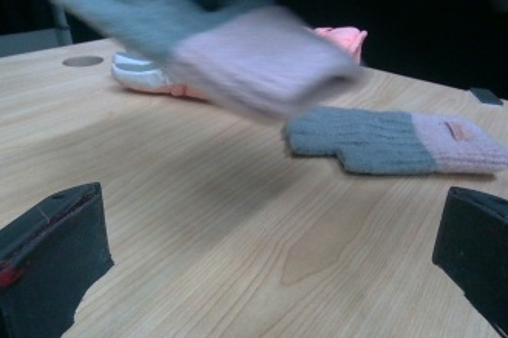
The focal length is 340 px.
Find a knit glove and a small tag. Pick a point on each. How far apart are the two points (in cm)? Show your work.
Knit glove: pixel (385, 142), depth ≈ 25.7 cm
Small tag: pixel (460, 135), depth ≈ 26.1 cm
Difference across the image ≈ 6.2 cm
Depth difference = 26.1 - 25.7 = 0.4 cm
Distance = sqrt(difference across the image^2 + depth difference^2) = sqrt(6.2^2 + 0.4^2) = 6.2 cm
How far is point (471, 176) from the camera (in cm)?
23.9
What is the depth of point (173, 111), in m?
0.308
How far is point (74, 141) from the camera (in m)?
0.259
